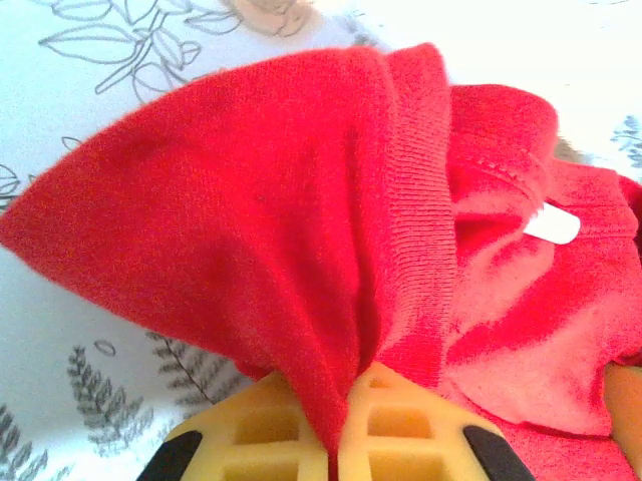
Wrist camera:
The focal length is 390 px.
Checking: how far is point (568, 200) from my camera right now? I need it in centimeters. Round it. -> 14
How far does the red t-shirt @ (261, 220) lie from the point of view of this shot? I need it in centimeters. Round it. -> 8
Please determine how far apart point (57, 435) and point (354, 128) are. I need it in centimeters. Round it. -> 9
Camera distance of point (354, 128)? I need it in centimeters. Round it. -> 8
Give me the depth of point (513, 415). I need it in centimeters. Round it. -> 13
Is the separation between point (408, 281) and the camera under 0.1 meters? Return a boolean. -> true
